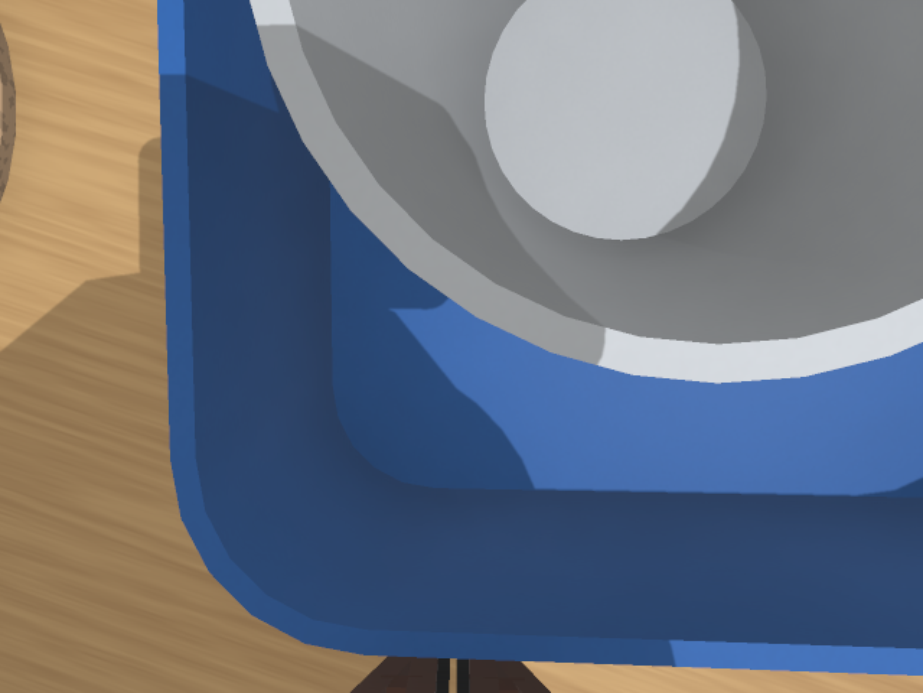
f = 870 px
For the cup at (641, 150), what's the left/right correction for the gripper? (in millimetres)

31 millimetres to the right, more or less.

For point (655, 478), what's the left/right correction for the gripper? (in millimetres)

35 millimetres to the right, more or less.

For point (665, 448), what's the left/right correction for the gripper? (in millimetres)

37 millimetres to the right, more or less.

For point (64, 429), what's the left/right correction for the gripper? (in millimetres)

74 millimetres to the left, more or less.

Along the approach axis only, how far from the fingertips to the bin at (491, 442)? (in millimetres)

Estimated 38 millimetres.

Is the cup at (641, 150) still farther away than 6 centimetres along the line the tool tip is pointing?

nope

